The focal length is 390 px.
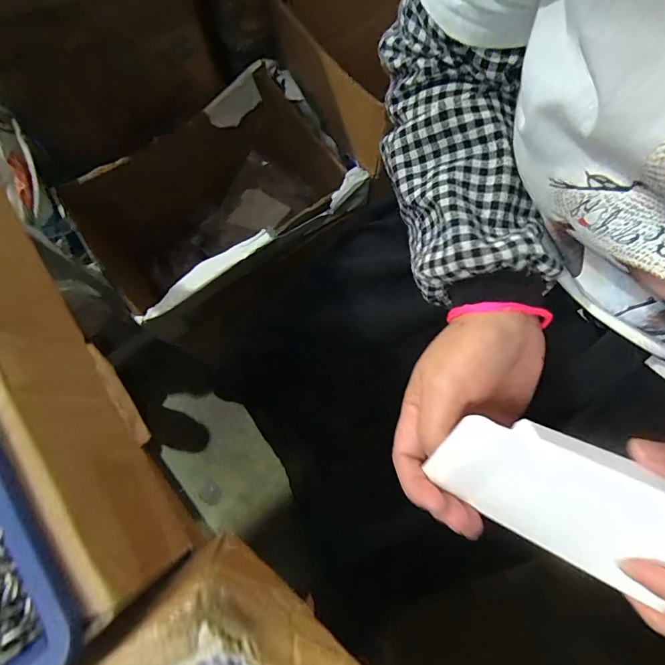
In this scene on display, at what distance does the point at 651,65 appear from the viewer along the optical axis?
13.2cm

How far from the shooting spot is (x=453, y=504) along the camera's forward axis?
213 mm

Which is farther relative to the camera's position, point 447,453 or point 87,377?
point 447,453

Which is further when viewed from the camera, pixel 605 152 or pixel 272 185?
pixel 272 185

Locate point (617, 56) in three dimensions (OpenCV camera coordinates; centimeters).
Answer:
(9.9, -9.6, 13.7)

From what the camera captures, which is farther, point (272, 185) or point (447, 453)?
point (272, 185)

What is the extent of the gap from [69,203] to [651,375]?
0.75 meters

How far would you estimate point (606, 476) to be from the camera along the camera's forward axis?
0.602ft

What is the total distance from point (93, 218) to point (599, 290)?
2.402 ft

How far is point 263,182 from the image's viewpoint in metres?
0.76

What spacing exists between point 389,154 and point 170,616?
26.7 centimetres

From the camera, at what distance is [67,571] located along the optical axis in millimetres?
107

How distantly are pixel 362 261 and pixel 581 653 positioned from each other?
90.7cm

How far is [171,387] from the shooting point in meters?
0.93

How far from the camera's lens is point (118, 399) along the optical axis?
0.565ft

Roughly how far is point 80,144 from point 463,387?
775 millimetres

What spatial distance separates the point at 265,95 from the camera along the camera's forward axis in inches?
28.75

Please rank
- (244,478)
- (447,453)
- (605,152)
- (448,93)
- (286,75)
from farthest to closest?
1. (244,478)
2. (286,75)
3. (448,93)
4. (447,453)
5. (605,152)

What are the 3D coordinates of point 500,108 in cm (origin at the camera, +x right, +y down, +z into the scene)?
(9.9, -13.2, 23.1)

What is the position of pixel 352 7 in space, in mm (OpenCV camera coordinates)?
(36, -575, 696)

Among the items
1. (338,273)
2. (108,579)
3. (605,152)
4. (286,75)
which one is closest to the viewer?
(108,579)

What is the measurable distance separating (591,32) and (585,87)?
0.75 inches

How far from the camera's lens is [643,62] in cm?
13.3
